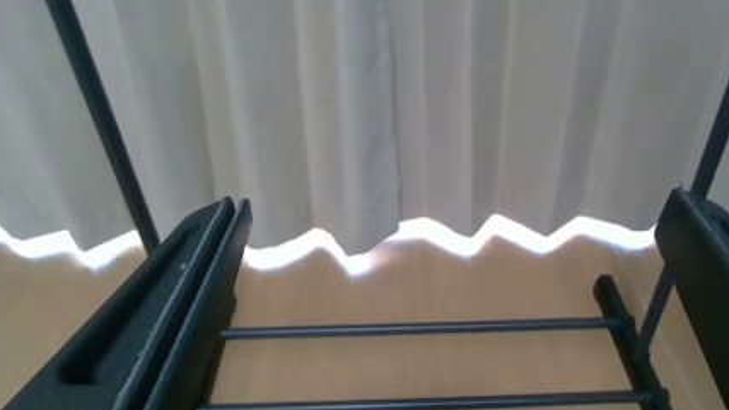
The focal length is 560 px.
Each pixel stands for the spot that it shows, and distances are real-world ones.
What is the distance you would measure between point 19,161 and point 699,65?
1.314m

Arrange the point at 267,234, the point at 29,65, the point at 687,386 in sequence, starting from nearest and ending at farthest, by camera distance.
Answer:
the point at 687,386, the point at 29,65, the point at 267,234

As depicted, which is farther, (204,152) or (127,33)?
(204,152)

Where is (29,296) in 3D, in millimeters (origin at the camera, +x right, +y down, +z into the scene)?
(-672, 186, 1172)

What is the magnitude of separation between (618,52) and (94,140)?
1.007m

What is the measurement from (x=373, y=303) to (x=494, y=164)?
37.9cm

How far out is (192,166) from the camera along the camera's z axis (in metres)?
1.181

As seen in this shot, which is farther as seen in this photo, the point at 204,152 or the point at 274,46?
the point at 204,152

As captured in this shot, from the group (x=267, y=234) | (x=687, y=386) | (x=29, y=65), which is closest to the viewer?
(x=687, y=386)

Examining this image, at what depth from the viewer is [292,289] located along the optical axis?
114.8cm

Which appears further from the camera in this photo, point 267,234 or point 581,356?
point 267,234

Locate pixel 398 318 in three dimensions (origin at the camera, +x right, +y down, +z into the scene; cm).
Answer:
(6.4, 21.8, 107.1)

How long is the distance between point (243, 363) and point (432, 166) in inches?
20.97

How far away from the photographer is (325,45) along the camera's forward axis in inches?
38.99

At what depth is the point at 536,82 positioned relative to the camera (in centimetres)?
104.2

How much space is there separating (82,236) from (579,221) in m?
1.083

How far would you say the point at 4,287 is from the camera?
119.6cm

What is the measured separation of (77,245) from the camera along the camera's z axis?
125.9 cm

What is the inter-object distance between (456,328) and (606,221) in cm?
46.4

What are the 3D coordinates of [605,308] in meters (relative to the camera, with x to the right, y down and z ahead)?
(0.458, 0.197, 1.034)

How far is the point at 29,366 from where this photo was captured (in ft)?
3.372

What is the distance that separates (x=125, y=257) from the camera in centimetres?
125.5

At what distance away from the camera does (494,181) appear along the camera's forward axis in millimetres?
1182
